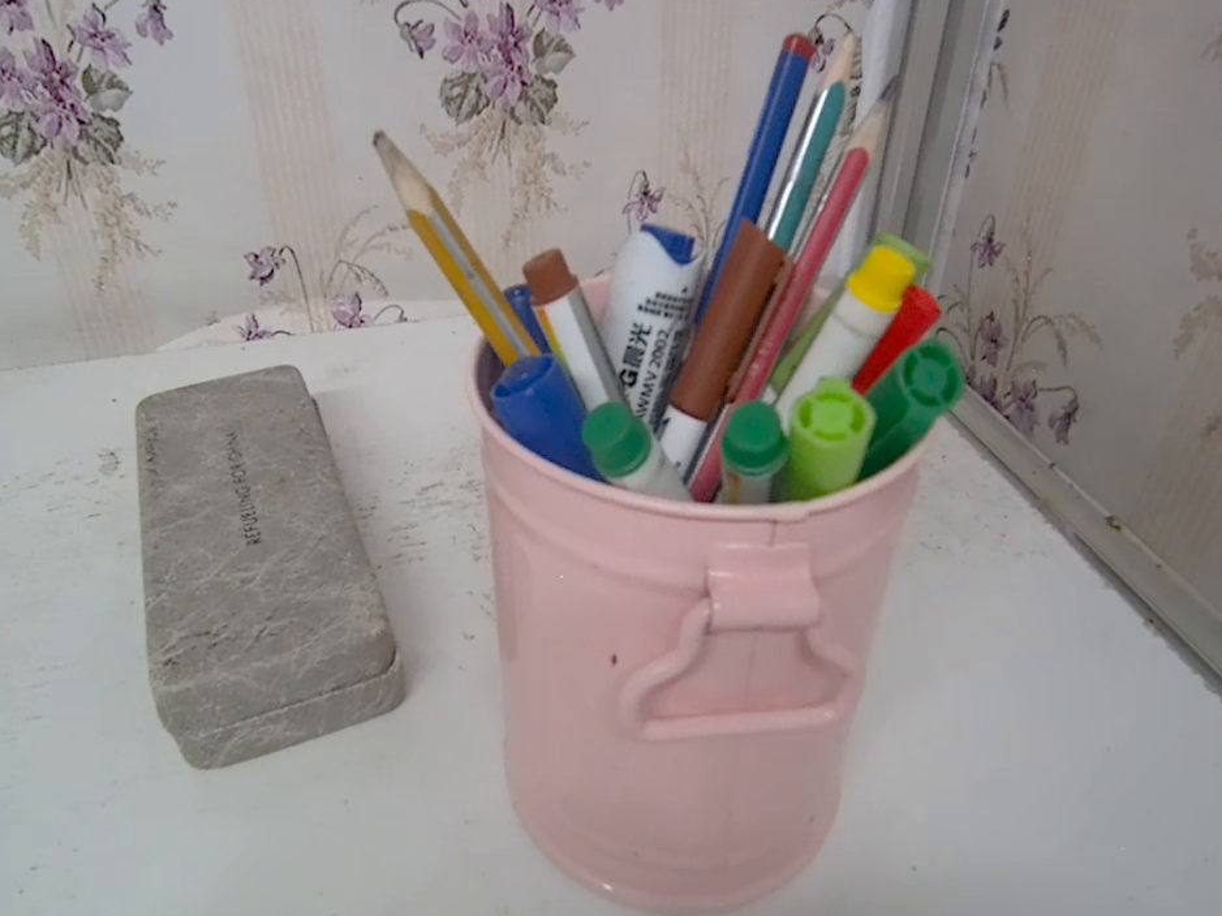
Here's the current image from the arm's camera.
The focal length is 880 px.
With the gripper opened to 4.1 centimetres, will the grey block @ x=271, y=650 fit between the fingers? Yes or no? No.
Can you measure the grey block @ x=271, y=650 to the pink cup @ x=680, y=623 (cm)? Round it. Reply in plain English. Just about 13 centimetres.
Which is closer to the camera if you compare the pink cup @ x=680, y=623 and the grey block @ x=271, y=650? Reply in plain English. That's the pink cup.
